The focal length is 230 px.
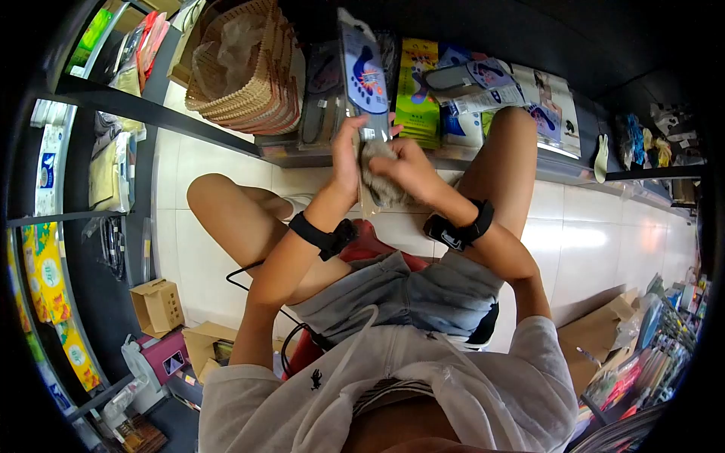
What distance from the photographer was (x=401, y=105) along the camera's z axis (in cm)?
46.6

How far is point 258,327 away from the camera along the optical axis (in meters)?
0.258

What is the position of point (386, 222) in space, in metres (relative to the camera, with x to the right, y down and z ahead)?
(0.088, 0.001, 0.823)

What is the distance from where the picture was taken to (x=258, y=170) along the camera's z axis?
83.4 cm

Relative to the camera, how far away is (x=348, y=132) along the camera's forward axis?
25.3cm

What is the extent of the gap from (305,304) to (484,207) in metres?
0.307

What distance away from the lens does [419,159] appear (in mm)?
253

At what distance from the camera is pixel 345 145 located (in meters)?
0.256

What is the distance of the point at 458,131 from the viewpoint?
47.7 cm

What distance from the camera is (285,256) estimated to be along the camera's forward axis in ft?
0.993

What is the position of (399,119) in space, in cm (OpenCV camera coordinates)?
(8.2, -22.2, 46.5)

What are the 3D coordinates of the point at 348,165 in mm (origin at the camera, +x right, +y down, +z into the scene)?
(-15, -65, 264)

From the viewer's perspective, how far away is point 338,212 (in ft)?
0.967

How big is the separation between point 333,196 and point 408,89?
35.7cm

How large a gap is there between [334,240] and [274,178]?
59.7 cm
